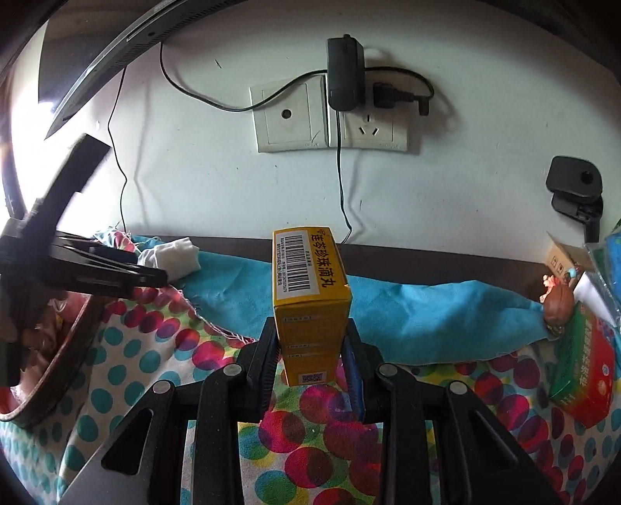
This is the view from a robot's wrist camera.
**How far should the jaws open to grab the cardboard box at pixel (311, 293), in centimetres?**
About 2.6 centimetres.

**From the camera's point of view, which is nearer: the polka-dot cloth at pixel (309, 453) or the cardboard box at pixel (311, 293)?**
The cardboard box.

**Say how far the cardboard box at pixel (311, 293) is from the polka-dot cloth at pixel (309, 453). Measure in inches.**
About 3.9 inches.

